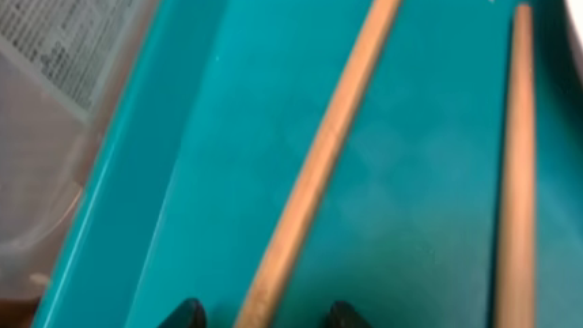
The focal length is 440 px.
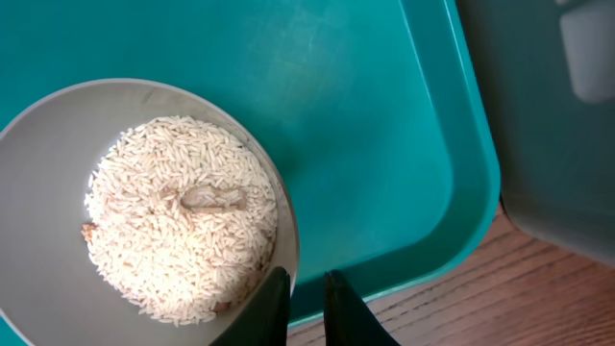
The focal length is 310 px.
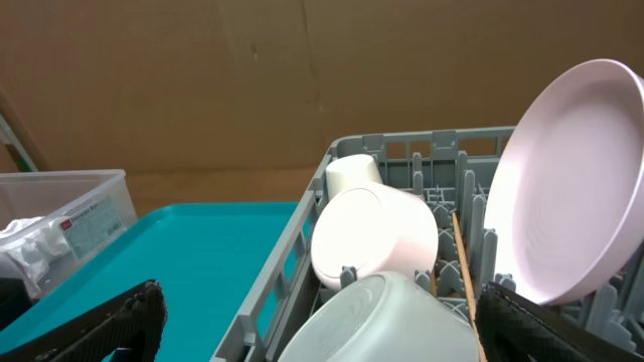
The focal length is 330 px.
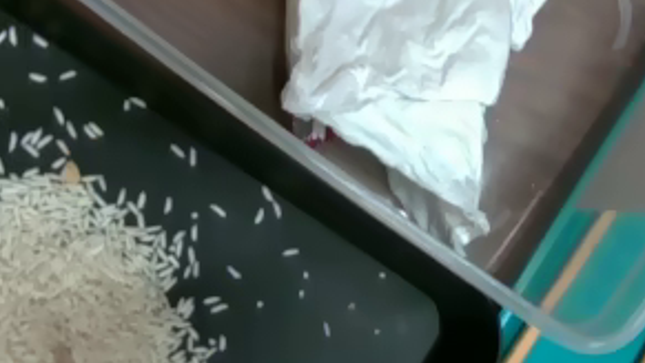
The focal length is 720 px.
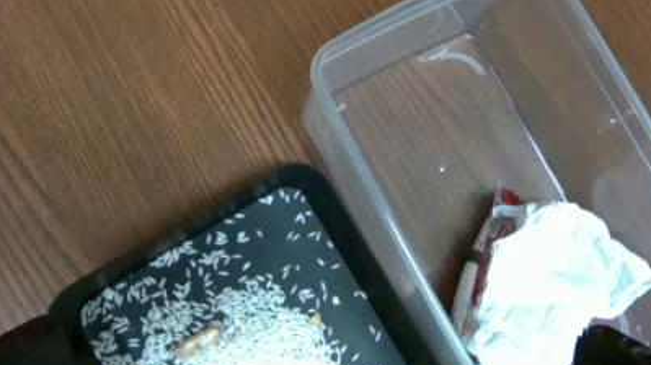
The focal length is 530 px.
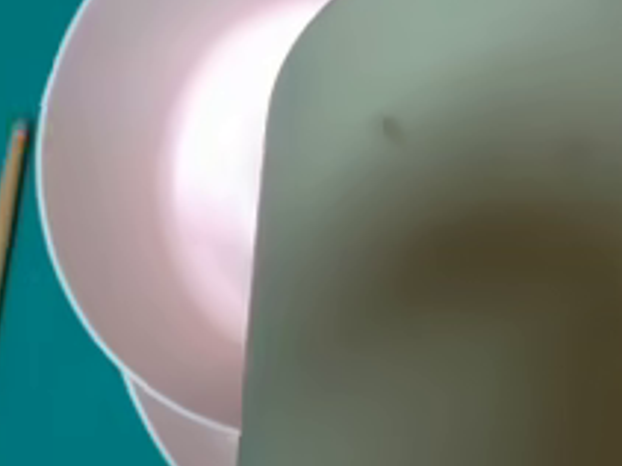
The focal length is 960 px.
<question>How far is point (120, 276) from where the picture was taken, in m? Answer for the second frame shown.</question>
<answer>0.144 metres</answer>
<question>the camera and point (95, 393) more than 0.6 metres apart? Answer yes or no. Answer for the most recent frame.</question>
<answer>no</answer>
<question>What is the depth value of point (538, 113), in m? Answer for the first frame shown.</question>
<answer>0.115 metres</answer>
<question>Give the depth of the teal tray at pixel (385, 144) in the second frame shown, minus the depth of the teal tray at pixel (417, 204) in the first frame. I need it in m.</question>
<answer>0.046 metres</answer>
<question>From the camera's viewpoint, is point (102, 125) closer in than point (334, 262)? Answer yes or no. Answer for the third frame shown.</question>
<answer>no</answer>
